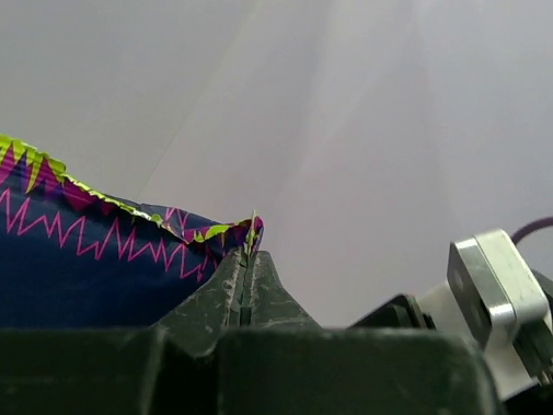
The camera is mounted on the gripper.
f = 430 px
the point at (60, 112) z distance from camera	61.5 centimeters
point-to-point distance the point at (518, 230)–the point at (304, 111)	40.0 centimeters
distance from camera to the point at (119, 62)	64.6 centimeters
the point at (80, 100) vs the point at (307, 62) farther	the point at (307, 62)
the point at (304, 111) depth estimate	76.8 centimeters
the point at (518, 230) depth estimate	68.0 centimeters
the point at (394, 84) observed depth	71.2 centimeters
